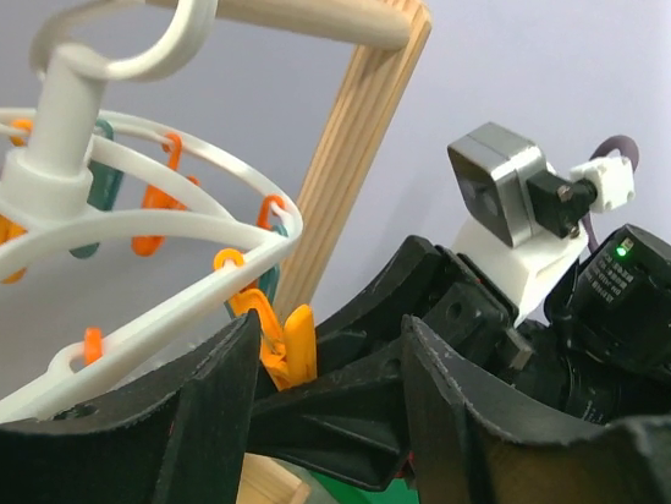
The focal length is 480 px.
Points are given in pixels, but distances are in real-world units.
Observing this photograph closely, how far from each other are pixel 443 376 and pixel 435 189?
2.286ft

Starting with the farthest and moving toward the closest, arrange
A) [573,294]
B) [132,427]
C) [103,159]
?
[573,294] → [103,159] → [132,427]

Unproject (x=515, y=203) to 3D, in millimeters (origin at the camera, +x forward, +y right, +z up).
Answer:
(185, 70, 19)

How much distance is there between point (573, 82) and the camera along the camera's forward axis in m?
0.635

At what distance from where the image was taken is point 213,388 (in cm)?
10.0

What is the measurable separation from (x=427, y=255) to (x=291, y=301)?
0.272 m

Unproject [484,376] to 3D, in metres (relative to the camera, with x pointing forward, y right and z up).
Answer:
(0.095, 0.030, -0.025)

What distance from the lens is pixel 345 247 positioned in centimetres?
87.4

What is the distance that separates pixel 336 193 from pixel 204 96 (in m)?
0.227

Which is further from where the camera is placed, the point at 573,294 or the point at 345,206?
the point at 345,206

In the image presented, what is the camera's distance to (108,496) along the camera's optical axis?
2.31 inches

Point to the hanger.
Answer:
[143,224]

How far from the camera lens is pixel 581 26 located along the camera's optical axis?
0.616 meters

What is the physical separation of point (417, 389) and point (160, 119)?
0.470 meters

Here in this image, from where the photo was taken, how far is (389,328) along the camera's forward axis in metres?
0.226

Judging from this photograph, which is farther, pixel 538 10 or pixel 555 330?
pixel 538 10

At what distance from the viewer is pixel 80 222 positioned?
6.03 inches

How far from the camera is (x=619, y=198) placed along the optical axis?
178 mm
